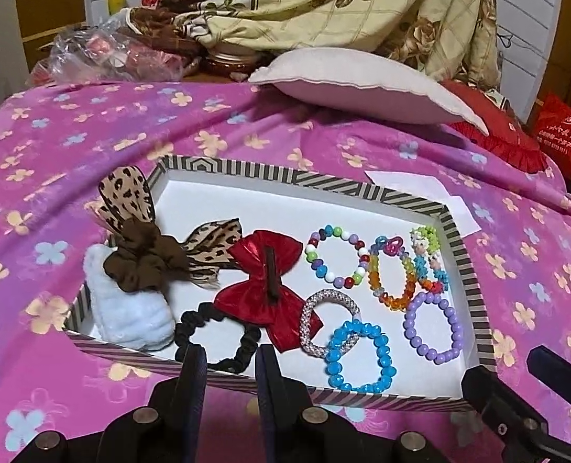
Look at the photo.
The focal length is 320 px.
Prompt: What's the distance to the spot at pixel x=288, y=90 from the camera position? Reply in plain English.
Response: The spot at pixel x=288, y=90 has a depth from the camera of 476mm.

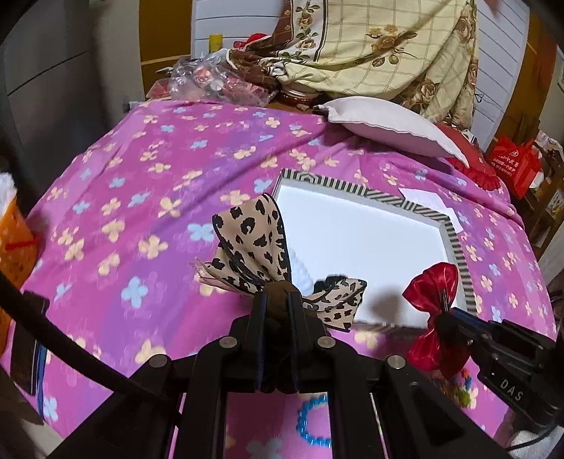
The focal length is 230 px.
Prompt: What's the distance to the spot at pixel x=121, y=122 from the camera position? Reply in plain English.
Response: The spot at pixel x=121, y=122 has a depth from the camera of 528mm.

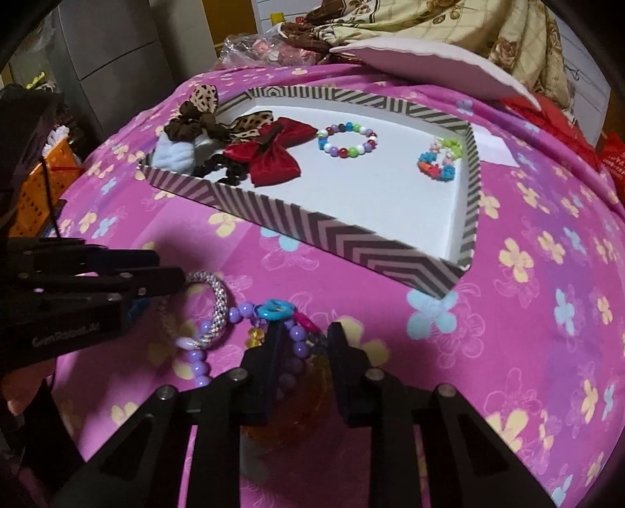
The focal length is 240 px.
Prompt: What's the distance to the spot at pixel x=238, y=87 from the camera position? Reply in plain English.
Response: The spot at pixel x=238, y=87 has a depth from the camera of 456mm.

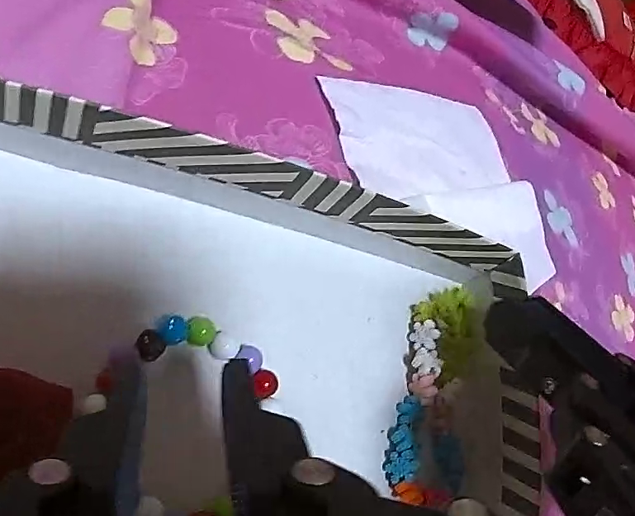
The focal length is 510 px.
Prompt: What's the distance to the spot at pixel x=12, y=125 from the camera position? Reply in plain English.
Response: The spot at pixel x=12, y=125 has a depth from the camera of 138mm.

